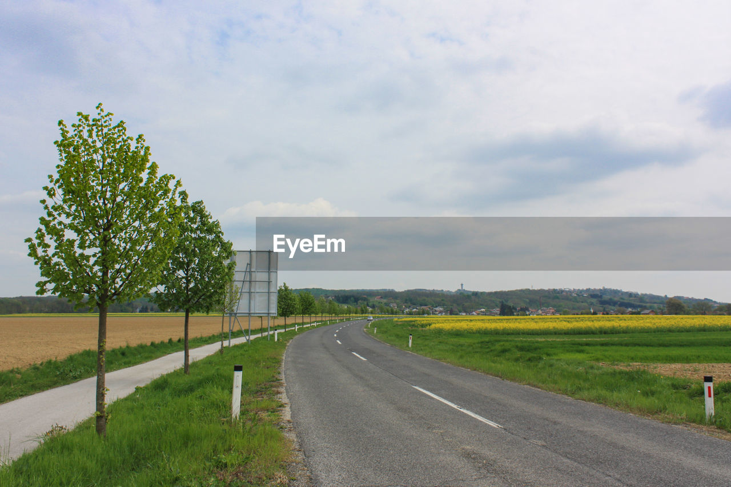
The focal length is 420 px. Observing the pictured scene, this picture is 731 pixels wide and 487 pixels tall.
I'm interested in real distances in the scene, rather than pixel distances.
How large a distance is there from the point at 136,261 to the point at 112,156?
1720 millimetres

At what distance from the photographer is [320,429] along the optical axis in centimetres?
737

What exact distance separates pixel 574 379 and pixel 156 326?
67.5 m

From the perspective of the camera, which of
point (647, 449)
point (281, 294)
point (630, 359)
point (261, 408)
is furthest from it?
point (281, 294)

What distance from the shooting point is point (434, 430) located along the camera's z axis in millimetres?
7238

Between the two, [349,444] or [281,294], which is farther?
[281,294]

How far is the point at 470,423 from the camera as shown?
7734 millimetres

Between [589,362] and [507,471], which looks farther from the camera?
[589,362]

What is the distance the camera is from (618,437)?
6965 mm

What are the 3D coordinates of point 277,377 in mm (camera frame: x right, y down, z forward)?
(-2900, 4421, 13984)

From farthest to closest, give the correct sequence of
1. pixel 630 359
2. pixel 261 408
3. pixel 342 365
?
1. pixel 630 359
2. pixel 342 365
3. pixel 261 408

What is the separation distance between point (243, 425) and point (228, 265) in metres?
11.3

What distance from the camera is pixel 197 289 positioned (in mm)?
15594

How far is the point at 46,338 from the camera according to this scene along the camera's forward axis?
36.7m

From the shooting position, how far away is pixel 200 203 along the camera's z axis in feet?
55.7

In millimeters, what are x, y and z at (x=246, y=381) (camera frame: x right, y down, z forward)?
(-3456, 4014, 12328)

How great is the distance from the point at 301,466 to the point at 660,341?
37927 mm

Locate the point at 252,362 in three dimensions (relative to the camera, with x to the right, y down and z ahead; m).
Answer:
(-4.61, 4.87, 17.27)

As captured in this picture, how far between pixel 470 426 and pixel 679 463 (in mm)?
2999

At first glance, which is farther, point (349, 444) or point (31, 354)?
point (31, 354)

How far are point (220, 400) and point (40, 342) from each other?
3128 centimetres

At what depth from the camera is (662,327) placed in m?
50.3

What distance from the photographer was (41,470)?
516 cm
